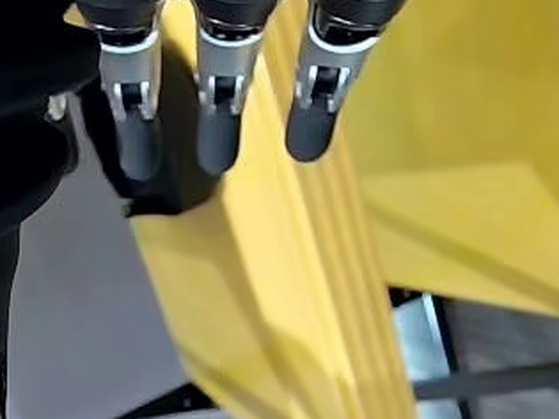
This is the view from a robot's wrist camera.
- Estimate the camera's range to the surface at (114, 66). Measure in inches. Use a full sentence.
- In camera coordinates, the surface at (114, 66) has a depth of 5.8 in.
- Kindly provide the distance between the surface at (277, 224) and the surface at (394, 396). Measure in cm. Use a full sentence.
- The real-world distance between the surface at (277, 224) and the surface at (394, 396) is approximately 12.6 cm.
